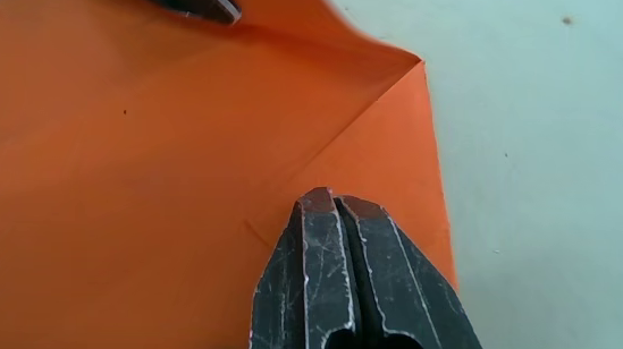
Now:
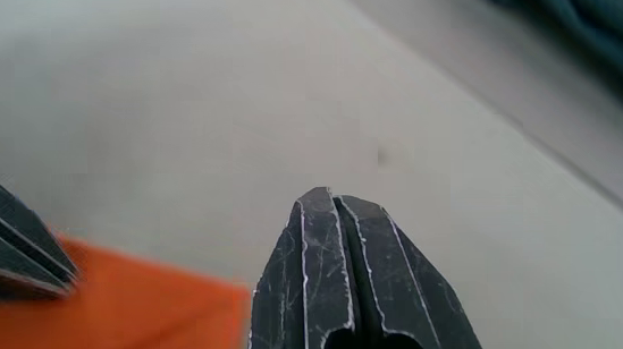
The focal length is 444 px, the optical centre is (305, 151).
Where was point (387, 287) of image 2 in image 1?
on the gripper
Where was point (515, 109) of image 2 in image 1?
out of view
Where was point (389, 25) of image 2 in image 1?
out of view
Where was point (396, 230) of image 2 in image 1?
on the gripper
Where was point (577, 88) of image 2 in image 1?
out of view
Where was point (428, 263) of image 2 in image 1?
on the gripper
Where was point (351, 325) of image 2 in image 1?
on the gripper
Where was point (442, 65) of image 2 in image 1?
out of view
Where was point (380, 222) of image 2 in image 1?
on the gripper
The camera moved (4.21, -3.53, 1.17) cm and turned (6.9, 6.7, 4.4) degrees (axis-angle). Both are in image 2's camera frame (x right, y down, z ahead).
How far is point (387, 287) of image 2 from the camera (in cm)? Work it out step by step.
Same point in image 1: it moves with the camera, so can't triangulate
Depth by eye: about 6.3 cm
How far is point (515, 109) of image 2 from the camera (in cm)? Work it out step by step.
Same point in image 1: out of view, so can't triangulate
Depth by eye: about 19.6 cm
